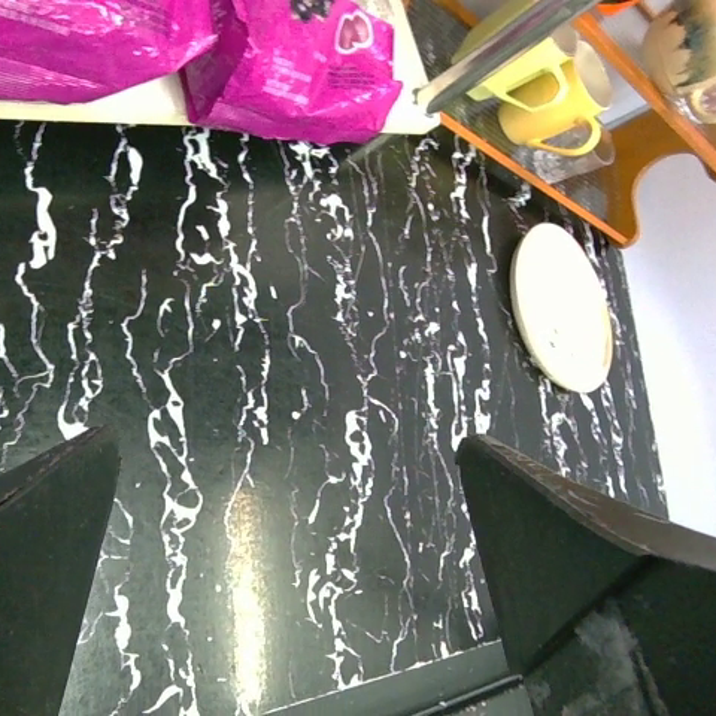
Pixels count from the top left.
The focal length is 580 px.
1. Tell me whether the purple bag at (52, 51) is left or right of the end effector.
Horizontally, the purple bag at (52, 51) is offset from the gripper to the left.
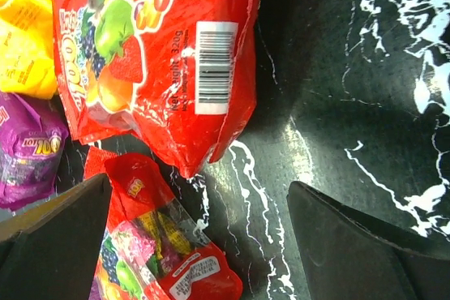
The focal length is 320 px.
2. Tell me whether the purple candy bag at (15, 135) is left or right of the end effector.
Horizontally, the purple candy bag at (15, 135) is offset from the gripper to the left.
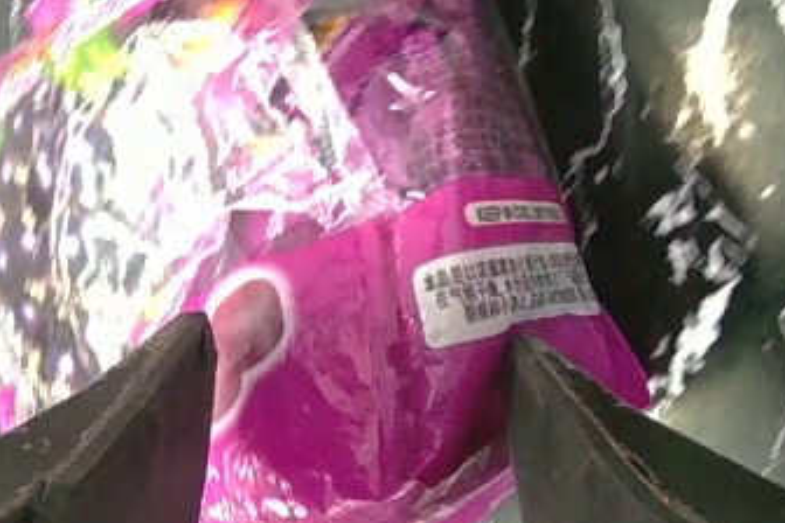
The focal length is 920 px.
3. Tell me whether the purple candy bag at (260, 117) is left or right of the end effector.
Horizontally, the purple candy bag at (260, 117) is offset from the gripper to the left.
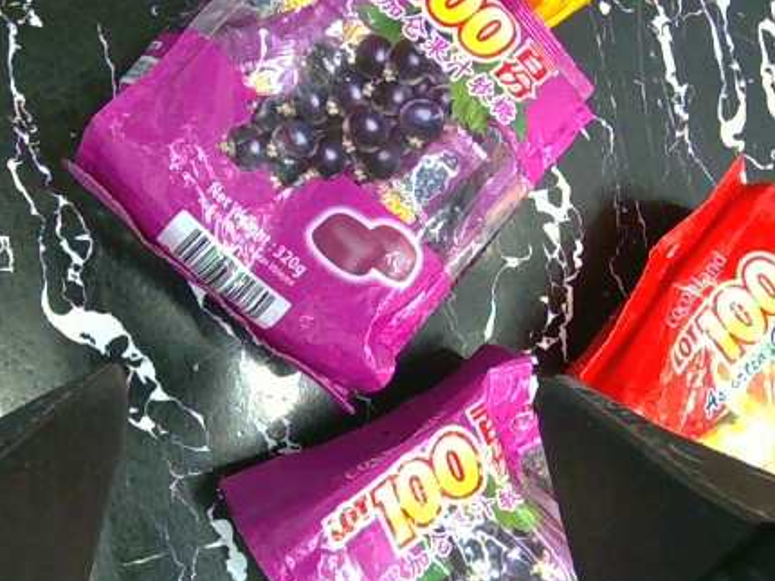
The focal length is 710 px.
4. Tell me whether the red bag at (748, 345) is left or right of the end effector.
Horizontally, the red bag at (748, 345) is offset from the gripper to the right.
